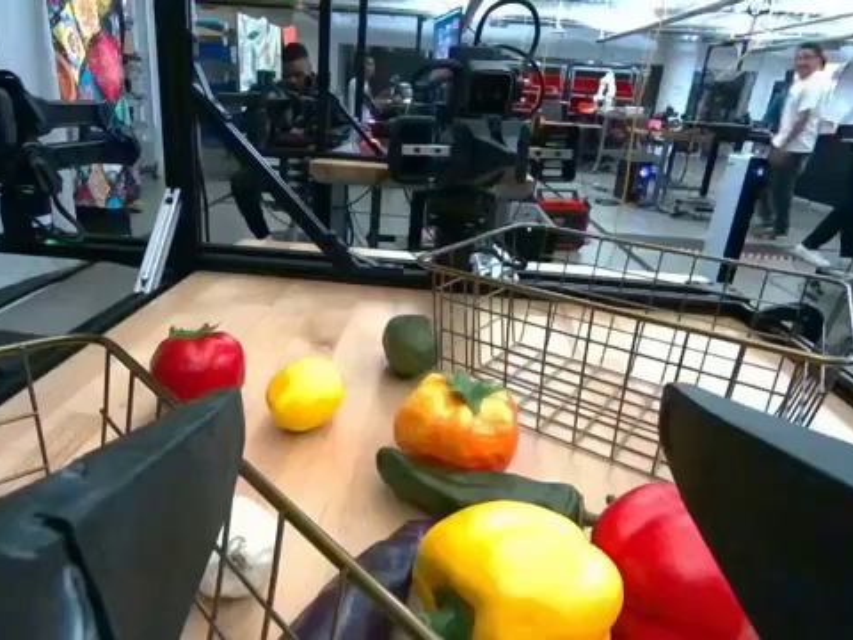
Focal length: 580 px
Along the approach direction, how far must the gripper still advance to reach the yellow pepper @ (514,578)? [m] Tell me briefly.
Answer: To be level with the yellow pepper @ (514,578), the gripper must still advance 0.085 metres.
By how much should the gripper move forward to bring its tips level with the red pepper @ (679,607)? [m] Tell me briefly.
Answer: The along-axis distance from the fingertips to the red pepper @ (679,607) works out to 0.090 metres.
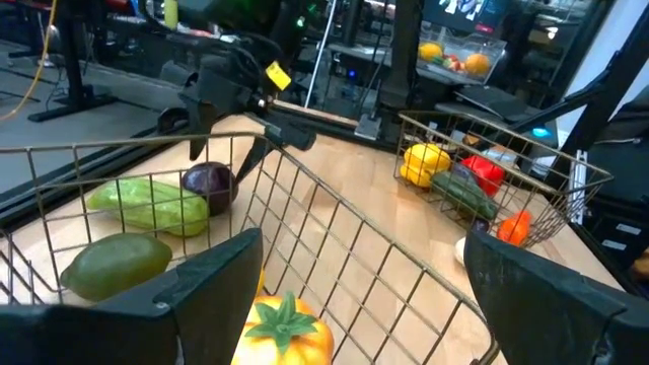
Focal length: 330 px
Along the approach direction, how far must the gripper still advance to reach the aubergine @ (208,178)? [m] Tell me briefly.
Answer: To be level with the aubergine @ (208,178), the gripper must still advance 0.277 metres.
By how much should the gripper move forward to bring its tips level with the green avocado @ (127,258)? [m] Tell me briefly.
Answer: The along-axis distance from the fingertips to the green avocado @ (127,258) works out to 0.134 metres.
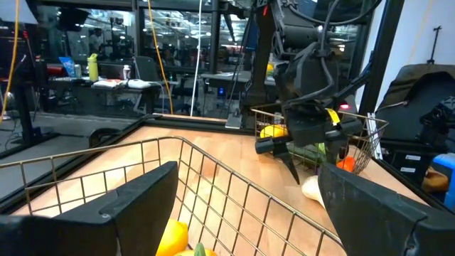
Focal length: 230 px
Along the approach direction, how far must the gripper still advance to reach the lemon @ (174,239)? [m] Tell me briefly.
Answer: To be level with the lemon @ (174,239), the gripper must still advance 0.116 metres.
